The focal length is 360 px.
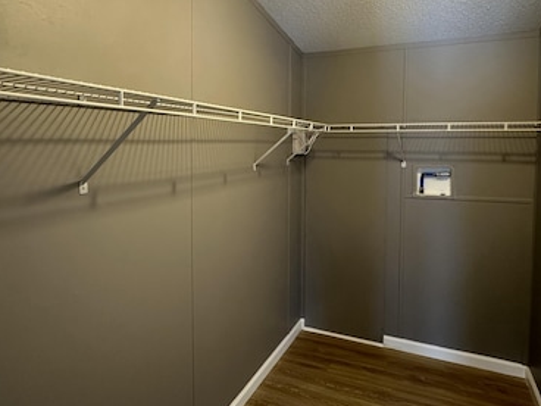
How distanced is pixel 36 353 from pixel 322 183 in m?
2.17

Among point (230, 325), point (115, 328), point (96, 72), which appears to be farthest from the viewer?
point (230, 325)

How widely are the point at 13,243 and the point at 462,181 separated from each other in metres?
2.53

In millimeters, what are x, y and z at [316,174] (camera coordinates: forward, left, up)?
(2838, -364, 254)

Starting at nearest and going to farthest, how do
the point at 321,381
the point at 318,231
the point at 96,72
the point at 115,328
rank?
1. the point at 96,72
2. the point at 115,328
3. the point at 321,381
4. the point at 318,231

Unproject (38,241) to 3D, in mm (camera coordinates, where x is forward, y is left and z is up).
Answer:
(995, 642, -98)

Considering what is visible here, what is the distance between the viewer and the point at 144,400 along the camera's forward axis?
1466 millimetres

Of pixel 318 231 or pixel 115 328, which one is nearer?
pixel 115 328

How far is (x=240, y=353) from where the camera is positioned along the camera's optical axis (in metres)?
2.18

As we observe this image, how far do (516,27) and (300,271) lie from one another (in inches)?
89.0

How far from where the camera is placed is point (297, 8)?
2025 millimetres

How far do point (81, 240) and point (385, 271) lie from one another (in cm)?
224

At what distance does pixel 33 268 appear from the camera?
38.9 inches

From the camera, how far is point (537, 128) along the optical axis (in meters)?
2.12

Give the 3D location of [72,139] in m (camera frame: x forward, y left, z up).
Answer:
(1.04, 0.59, 0.20)

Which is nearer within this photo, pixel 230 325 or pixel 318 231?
pixel 230 325

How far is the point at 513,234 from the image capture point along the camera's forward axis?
7.93 feet

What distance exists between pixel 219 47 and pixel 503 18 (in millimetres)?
1700

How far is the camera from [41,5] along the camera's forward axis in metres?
0.90

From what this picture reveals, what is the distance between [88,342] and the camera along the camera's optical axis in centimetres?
119

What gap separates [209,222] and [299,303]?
157 cm

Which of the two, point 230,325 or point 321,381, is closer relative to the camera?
point 230,325

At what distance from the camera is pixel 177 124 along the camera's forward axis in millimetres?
1438
